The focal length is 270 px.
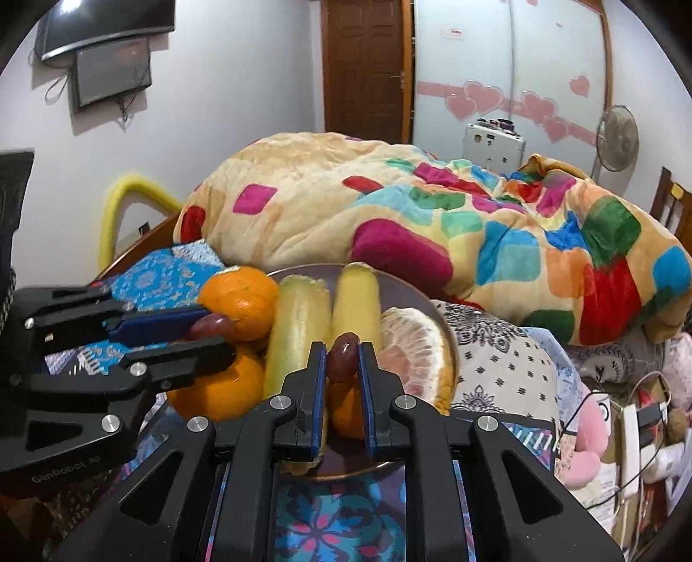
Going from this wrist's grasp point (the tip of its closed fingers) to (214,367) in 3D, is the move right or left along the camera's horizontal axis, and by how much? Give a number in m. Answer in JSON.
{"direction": "left", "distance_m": 0.058}

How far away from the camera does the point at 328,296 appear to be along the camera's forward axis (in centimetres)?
16.6

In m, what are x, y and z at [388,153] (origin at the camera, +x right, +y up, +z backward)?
(0.157, 0.422, -0.761)

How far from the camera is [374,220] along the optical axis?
0.381 meters

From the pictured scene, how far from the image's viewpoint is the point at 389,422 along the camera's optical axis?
7.3cm

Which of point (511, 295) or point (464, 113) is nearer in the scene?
point (511, 295)

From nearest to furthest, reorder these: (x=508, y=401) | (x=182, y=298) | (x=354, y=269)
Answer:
1. (x=508, y=401)
2. (x=354, y=269)
3. (x=182, y=298)

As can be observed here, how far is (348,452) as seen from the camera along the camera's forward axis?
12.6 centimetres

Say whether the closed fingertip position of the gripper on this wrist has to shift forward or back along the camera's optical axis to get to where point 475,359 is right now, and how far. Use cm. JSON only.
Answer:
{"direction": "forward", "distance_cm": 5.6}

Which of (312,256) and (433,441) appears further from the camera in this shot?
(312,256)

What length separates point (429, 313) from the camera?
0.683 feet

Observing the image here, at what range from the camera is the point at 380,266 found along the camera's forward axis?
37.1 cm

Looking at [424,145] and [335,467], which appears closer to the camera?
[335,467]

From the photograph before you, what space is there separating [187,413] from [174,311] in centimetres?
5.5

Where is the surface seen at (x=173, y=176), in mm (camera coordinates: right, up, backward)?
(-887, 592, -1149)

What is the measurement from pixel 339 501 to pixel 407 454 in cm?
8.8

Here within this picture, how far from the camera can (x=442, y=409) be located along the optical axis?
12.8 cm

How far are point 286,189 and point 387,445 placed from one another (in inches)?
21.01

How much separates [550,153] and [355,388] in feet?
6.810

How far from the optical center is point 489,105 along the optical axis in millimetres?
1276

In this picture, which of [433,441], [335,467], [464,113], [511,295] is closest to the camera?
[433,441]

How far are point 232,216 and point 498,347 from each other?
0.530 m

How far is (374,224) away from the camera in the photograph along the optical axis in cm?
37.6

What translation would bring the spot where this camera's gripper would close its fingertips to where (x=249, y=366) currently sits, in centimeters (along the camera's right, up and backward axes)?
(-4.9, -0.6, -0.5)

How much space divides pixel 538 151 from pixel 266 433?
6.858 ft

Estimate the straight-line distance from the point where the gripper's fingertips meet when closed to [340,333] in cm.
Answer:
4.2

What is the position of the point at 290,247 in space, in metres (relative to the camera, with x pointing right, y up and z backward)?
(-0.079, 0.065, -0.438)
